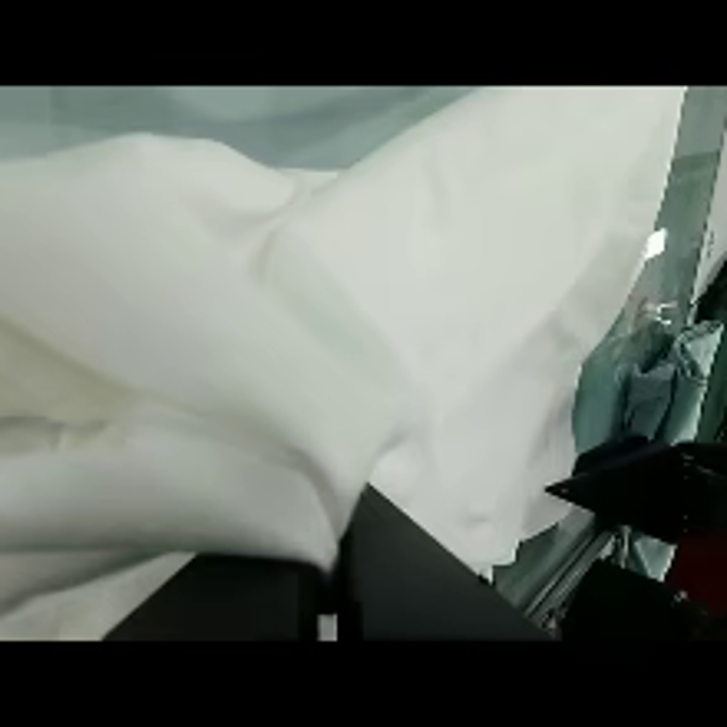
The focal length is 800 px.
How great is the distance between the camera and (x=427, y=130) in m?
0.332

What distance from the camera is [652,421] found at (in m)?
0.686

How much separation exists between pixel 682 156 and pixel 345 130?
0.430 meters

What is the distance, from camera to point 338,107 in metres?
0.286

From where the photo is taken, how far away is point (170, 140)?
22.4 centimetres

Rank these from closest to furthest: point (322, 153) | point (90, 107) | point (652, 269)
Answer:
point (90, 107)
point (322, 153)
point (652, 269)

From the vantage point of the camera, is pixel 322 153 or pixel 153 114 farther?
pixel 322 153

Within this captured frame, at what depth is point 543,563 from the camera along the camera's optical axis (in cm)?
61.3

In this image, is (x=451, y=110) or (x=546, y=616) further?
(x=546, y=616)

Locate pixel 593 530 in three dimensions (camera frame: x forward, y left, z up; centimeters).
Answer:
(70.8, -20.3, -14.8)

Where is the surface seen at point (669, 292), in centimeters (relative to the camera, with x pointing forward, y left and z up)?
(69.7, -26.4, 6.2)

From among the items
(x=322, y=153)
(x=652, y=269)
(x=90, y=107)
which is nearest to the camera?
(x=90, y=107)

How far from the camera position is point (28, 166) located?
191mm

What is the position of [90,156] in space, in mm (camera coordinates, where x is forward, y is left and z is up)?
(202, 70, 53)

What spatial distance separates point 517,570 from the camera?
566 millimetres

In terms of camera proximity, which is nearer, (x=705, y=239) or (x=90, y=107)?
(x=90, y=107)

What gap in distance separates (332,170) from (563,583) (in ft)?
1.606

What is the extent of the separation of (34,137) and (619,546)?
27.56 inches

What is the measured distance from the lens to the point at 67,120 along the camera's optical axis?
200 millimetres

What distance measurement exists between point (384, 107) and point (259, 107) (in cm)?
7.2

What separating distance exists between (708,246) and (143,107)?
26.88 inches

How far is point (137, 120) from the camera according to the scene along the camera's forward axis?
217 mm

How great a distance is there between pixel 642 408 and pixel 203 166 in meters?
0.542
